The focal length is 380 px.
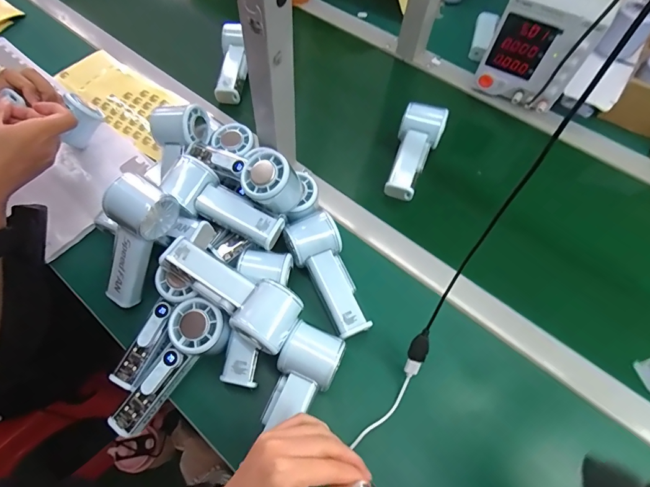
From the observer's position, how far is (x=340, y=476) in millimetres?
281

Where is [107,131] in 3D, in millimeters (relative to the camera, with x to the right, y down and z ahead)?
(-335, -173, 556)

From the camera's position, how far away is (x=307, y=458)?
27.5cm

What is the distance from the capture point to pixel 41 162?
379mm

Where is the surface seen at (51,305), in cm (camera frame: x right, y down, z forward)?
(-42.0, 9.5, 54.9)

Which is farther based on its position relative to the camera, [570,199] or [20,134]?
[570,199]

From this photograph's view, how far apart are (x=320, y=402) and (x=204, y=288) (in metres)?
0.186

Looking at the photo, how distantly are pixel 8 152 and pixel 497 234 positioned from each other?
2.137 ft

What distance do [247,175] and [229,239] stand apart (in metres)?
0.089

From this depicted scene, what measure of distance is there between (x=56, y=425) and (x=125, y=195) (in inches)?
24.23

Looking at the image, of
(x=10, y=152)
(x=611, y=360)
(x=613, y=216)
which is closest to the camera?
(x=10, y=152)

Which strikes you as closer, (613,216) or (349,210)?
(349,210)

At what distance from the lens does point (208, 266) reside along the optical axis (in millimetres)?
392

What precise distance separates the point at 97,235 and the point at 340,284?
33.9cm

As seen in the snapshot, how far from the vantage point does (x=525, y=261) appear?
603 mm

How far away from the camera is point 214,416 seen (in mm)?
406

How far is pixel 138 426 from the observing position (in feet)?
1.211

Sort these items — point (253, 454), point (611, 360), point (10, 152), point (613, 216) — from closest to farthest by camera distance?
1. point (253, 454)
2. point (10, 152)
3. point (611, 360)
4. point (613, 216)

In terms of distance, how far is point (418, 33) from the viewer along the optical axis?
0.656 metres

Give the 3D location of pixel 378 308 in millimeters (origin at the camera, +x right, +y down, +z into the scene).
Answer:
(65, 80, 475)

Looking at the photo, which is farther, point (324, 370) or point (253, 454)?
point (324, 370)

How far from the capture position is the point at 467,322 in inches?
18.29

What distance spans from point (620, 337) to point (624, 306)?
4.3 centimetres
